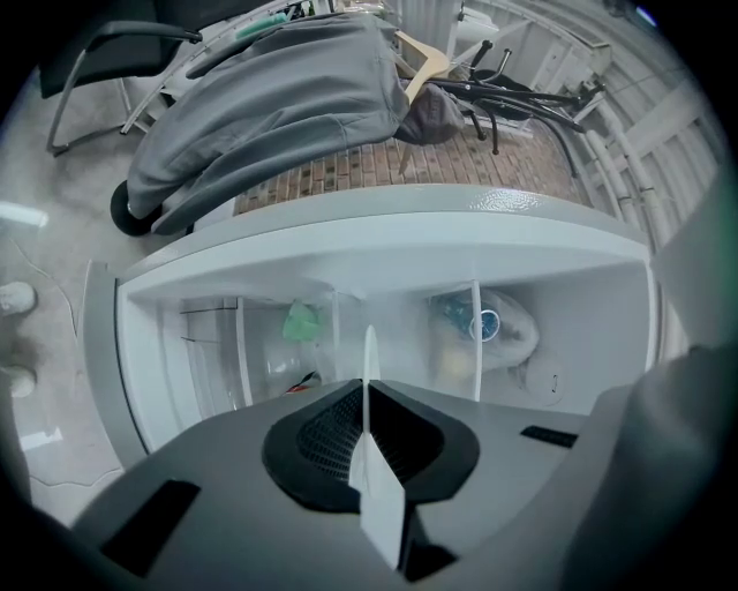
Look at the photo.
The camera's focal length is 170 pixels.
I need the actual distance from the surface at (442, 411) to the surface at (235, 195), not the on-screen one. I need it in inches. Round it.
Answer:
16
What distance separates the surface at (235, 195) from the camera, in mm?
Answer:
251
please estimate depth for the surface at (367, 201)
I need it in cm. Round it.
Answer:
9
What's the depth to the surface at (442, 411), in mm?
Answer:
63
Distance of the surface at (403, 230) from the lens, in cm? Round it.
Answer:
8
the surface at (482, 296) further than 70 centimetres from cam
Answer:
No.
